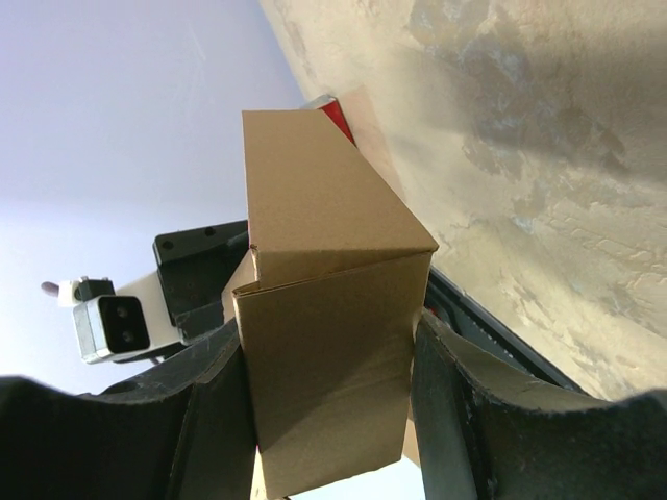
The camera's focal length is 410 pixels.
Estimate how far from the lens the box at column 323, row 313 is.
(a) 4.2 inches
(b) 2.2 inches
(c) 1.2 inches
a
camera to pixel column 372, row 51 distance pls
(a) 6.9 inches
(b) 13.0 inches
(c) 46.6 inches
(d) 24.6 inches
b
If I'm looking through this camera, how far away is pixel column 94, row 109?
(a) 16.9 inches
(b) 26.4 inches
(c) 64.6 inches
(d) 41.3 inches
b
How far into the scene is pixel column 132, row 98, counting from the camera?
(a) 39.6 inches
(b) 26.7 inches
b
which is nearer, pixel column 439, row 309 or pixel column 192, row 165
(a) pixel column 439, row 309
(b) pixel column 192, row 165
a
